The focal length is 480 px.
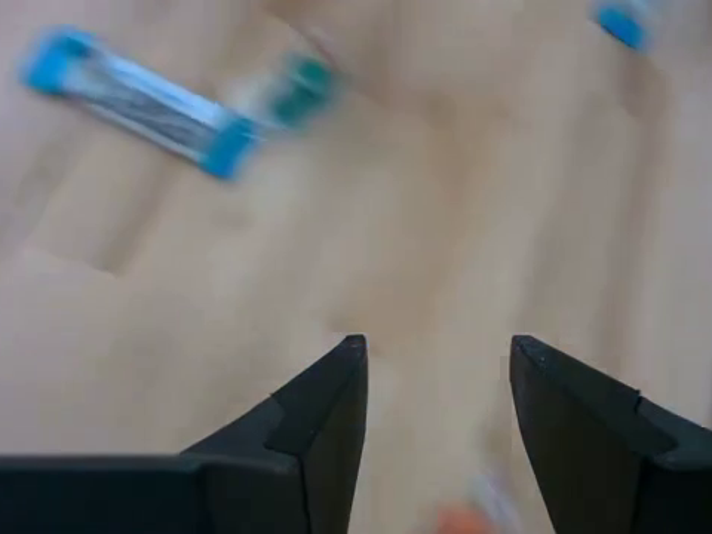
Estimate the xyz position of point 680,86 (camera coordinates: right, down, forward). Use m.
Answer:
(0.223, -0.124, 0.310)

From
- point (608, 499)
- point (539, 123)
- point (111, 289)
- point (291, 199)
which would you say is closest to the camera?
point (608, 499)

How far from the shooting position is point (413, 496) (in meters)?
0.214

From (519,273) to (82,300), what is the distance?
205 mm

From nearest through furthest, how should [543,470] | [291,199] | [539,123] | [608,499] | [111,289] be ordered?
1. [608,499]
2. [543,470]
3. [111,289]
4. [291,199]
5. [539,123]

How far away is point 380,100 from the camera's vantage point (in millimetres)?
259

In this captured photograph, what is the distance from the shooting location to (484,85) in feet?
0.904

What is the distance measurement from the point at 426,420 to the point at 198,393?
0.102m

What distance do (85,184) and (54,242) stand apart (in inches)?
1.10

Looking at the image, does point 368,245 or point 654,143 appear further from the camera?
point 654,143

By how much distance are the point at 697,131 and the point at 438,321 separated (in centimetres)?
23.4

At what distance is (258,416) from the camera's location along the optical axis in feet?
0.227

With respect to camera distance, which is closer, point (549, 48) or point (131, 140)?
point (131, 140)

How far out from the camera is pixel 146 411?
202 mm

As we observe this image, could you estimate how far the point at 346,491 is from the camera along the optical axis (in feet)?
0.272

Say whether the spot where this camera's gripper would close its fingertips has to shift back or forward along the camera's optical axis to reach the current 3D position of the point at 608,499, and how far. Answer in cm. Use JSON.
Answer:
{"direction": "back", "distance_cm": 4.5}

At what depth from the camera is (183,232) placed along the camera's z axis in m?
0.222

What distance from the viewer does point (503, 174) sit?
0.865 feet

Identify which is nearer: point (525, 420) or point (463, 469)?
point (525, 420)

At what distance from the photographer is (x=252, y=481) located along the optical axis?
0.145 feet

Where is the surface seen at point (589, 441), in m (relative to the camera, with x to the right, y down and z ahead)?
(0.034, 0.026, 0.068)

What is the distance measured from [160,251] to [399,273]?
0.109 metres

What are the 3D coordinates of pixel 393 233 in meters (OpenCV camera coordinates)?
(0.020, -0.017, 0.242)

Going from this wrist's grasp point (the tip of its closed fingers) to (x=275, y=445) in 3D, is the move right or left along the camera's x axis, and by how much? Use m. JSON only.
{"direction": "left", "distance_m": 0.030}

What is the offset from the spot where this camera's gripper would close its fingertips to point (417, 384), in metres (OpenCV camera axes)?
(0.010, 0.036, 0.118)

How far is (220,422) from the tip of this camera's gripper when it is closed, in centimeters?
13.3

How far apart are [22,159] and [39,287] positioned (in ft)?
0.185
